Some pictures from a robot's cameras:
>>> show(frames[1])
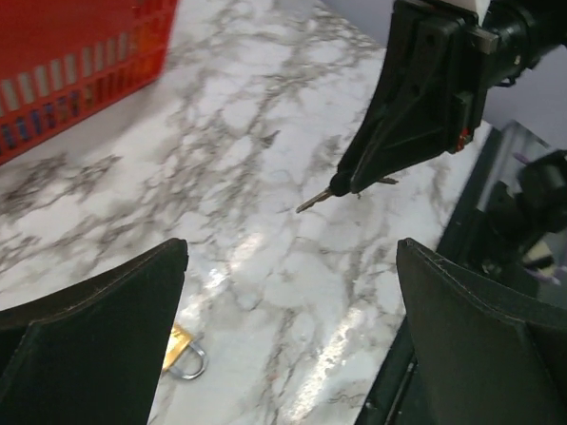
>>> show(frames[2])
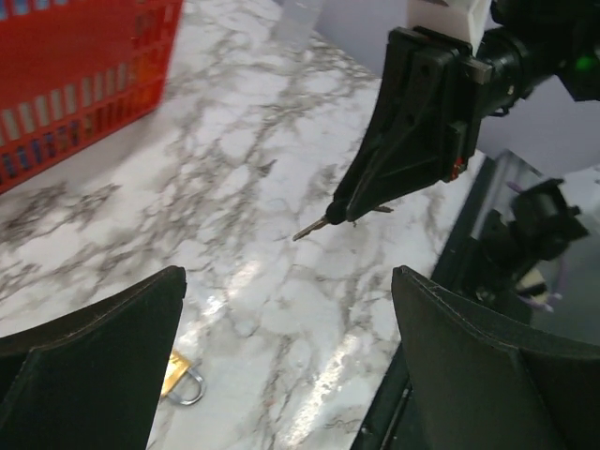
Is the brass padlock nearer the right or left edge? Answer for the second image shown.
Left.
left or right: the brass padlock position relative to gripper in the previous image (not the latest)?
Left.
